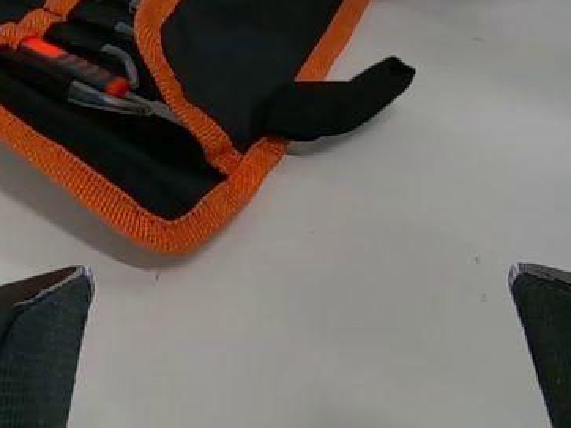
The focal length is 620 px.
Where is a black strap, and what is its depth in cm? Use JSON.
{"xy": [308, 111], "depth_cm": 19.3}
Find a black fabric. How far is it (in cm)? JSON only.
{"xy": [248, 24], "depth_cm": 21.7}
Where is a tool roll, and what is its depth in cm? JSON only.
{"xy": [141, 11], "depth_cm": 20.7}
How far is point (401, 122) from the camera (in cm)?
21.3
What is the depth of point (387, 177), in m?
0.198
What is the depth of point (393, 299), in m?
0.170
